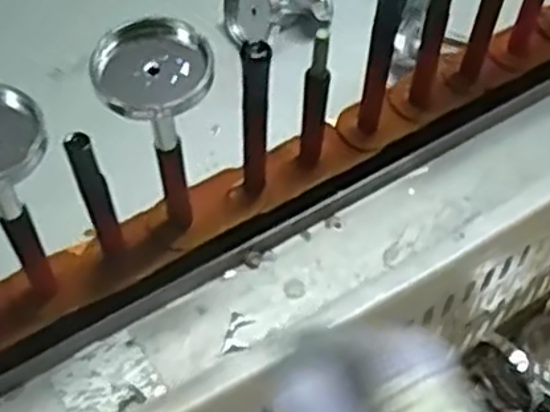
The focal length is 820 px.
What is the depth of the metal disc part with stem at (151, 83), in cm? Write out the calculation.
Edges: (108, 33), (198, 104)
True size ≈ 6.7 cm
Size in pixels = √((198 - 108)² + (104 - 33)²) = 115 px
Distance from the camera = focal length × true size / size in pixels = 820 × 6.7 / 115 = 47.8 cm
